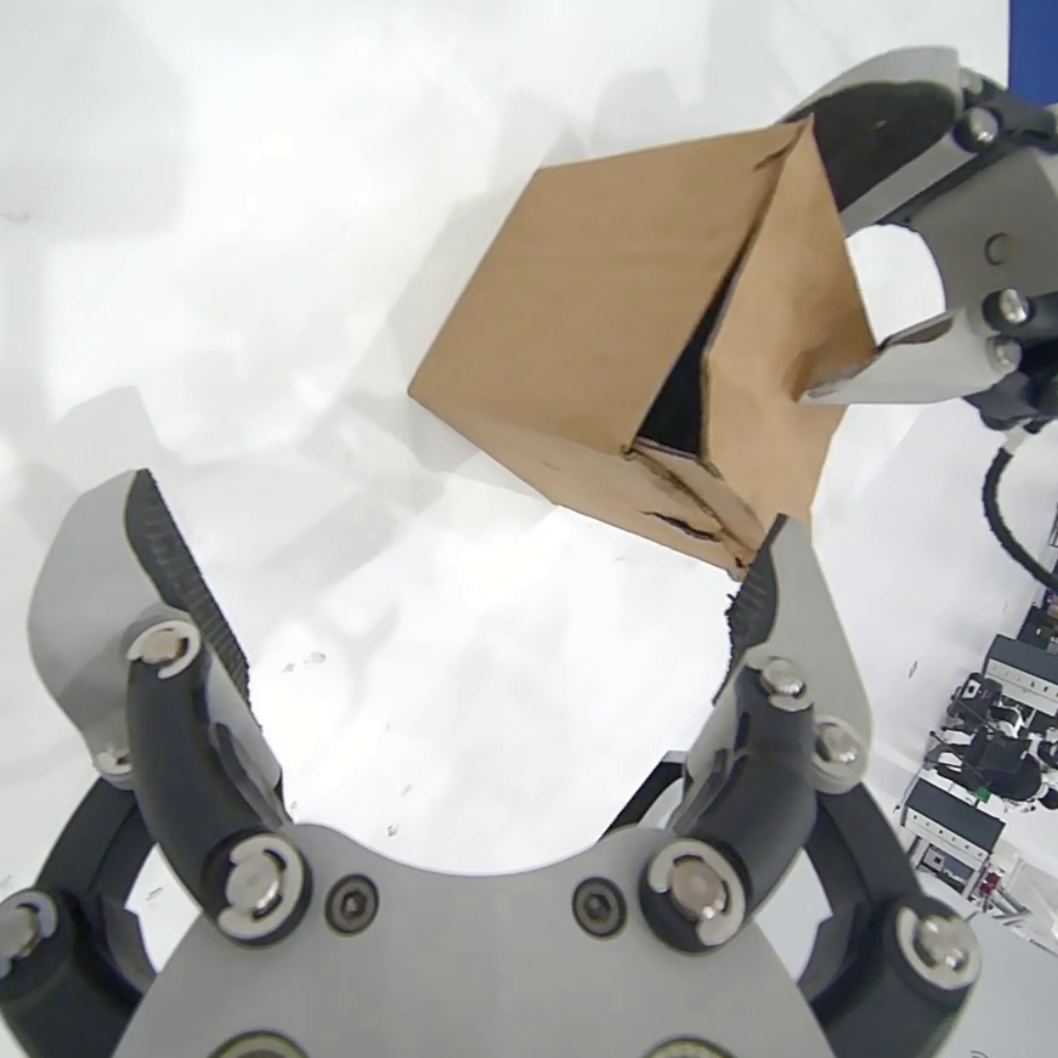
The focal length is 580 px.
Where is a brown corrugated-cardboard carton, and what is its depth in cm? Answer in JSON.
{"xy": [632, 345], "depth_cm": 12.2}
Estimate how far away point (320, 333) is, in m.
0.149
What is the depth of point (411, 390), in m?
0.168
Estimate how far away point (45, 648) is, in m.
0.075
